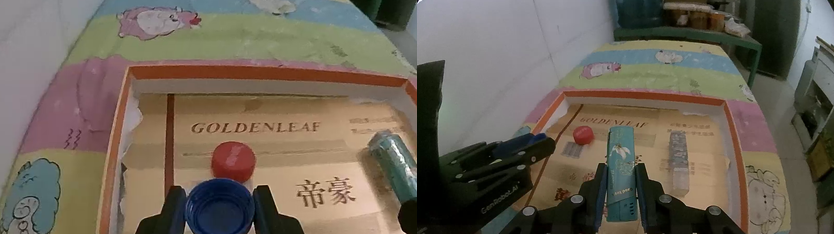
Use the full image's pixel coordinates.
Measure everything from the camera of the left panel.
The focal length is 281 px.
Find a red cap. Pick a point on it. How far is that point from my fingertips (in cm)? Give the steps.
Where the fingertips would meet: at (219, 194), depth ≈ 13.1 cm
Red cap: at (233, 161), depth ≈ 18.5 cm
Forward = object depth − fingertip depth = 18.5 − 13.1 = 5.4 cm
Right of the fingertips ≈ 0.9 cm
Down from the fingertips ≈ -0.8 cm
Distance = √(forward² + right² + down²) = √(5.4² + 0.9² + (-0.8)²) = 5.5 cm
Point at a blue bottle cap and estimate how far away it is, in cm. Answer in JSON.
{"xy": [219, 216], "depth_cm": 11.9}
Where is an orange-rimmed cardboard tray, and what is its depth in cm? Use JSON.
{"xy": [269, 72], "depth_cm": 24.9}
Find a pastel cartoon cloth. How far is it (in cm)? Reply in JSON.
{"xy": [224, 22], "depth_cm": 37.1}
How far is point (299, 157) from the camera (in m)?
0.213
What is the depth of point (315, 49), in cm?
34.5
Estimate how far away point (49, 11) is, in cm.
24.8
